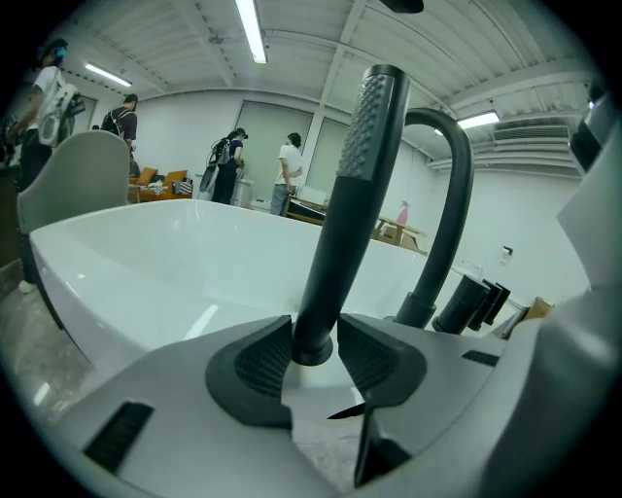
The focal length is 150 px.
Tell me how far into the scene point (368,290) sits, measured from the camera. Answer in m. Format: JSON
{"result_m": 0.86}
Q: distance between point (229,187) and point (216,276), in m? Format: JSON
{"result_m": 1.86}
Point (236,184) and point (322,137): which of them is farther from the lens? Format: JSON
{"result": "point (322,137)"}
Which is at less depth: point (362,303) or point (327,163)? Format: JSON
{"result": "point (362,303)"}
